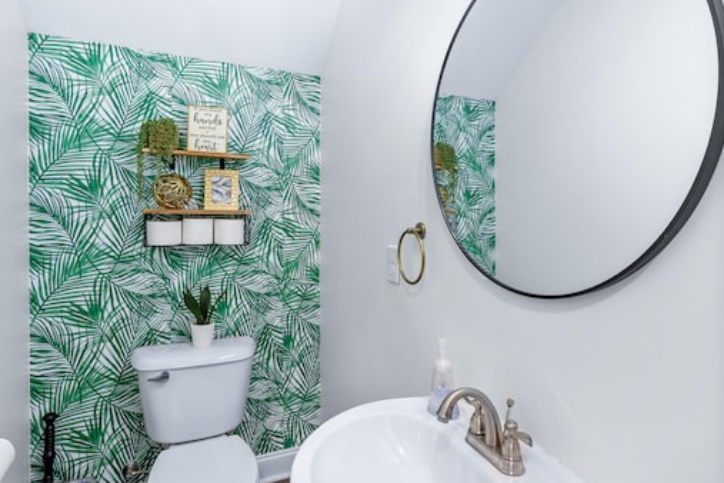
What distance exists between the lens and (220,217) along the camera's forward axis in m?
2.03

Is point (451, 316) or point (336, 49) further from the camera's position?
point (336, 49)

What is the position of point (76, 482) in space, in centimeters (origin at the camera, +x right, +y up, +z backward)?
(-107, -90, -178)

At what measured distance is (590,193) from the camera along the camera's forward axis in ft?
2.48

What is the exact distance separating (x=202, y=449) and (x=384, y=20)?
1.71 metres

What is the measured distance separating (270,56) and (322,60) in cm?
24

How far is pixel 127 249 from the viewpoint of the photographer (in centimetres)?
193

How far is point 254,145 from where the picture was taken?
2073 millimetres

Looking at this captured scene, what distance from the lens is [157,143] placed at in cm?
184

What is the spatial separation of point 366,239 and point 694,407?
1.20m

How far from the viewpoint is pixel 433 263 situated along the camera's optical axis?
1264mm

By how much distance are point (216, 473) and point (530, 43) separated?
164 centimetres

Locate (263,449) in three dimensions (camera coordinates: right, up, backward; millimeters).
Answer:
(-464, -985, -2203)

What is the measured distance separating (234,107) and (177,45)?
333 millimetres

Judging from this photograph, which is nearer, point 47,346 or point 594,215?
point 594,215

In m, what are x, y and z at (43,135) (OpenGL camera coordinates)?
(-1.23, 0.42, -1.78)

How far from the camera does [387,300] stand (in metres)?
1.54

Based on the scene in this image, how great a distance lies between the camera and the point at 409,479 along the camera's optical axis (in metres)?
0.99

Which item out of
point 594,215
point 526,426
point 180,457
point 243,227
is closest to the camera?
point 594,215

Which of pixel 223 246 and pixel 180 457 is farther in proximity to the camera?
pixel 223 246

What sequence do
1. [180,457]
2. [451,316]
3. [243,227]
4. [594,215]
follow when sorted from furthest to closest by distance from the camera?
[243,227] > [180,457] > [451,316] > [594,215]

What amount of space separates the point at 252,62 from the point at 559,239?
1.69 m

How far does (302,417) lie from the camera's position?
227 cm
